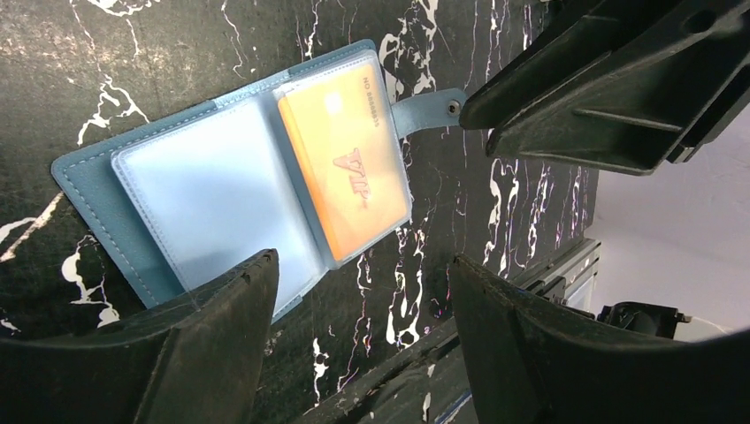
Measure longest side of the orange-gold card seen at x=334, y=114.
Somewhere around 87 millimetres.
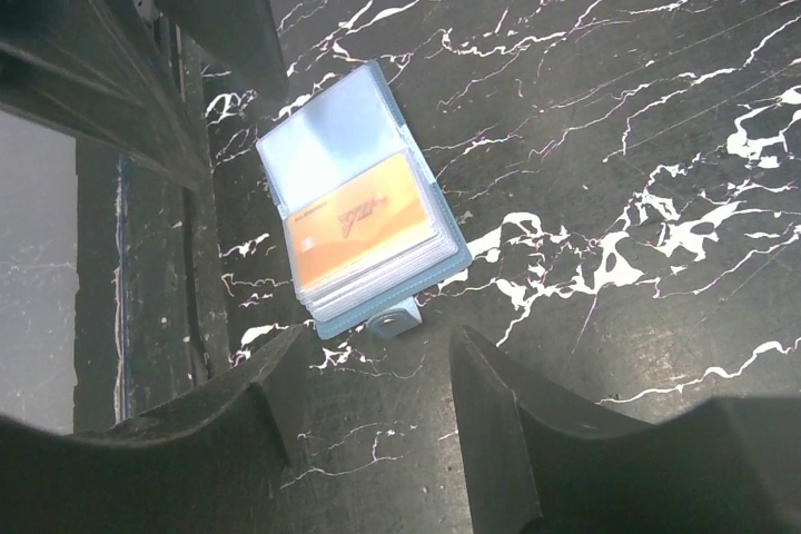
Measure longest side of the orange credit card seen at x=368, y=217.
Somewhere around 87 millimetres.
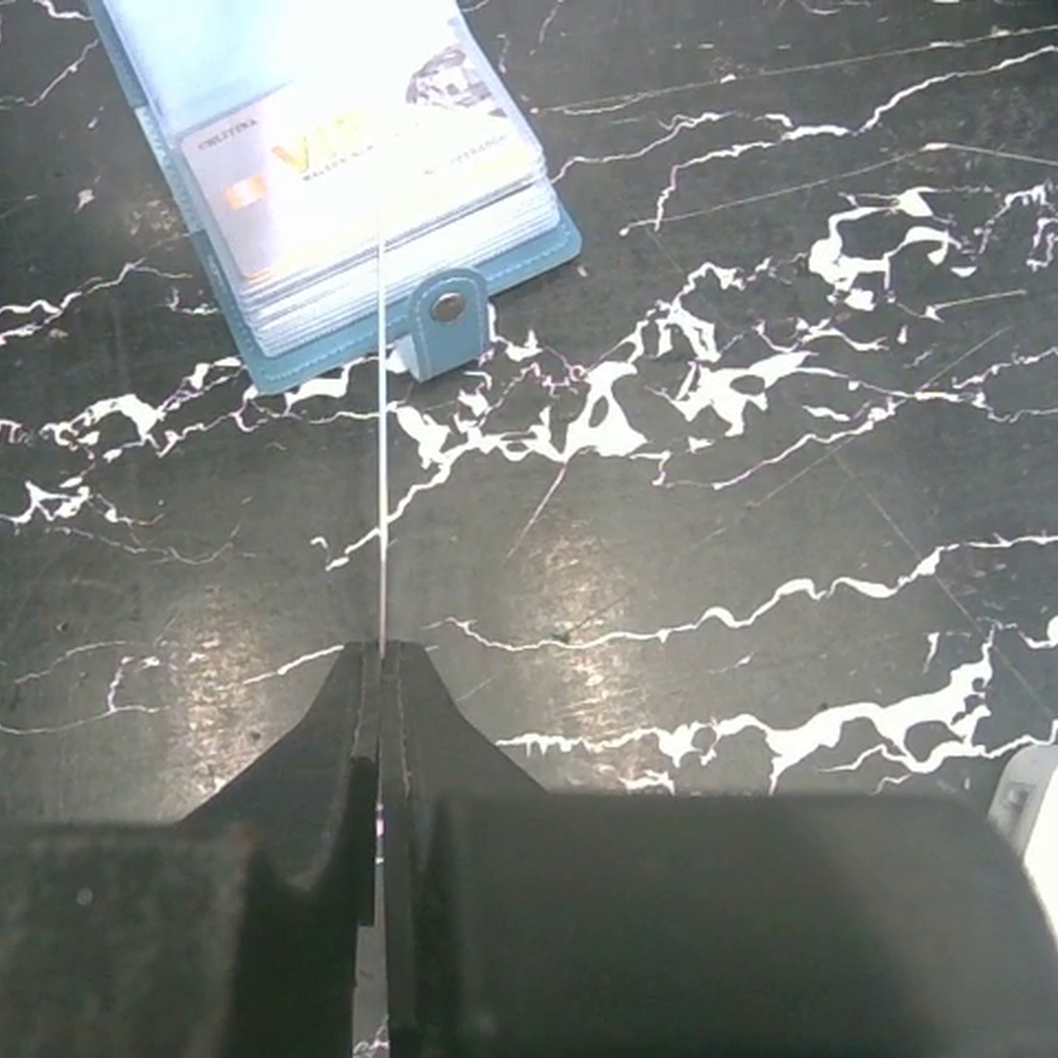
Measure longest side of the pale whitish credit card seen at x=281, y=164.
Somewhere around 88 millimetres.
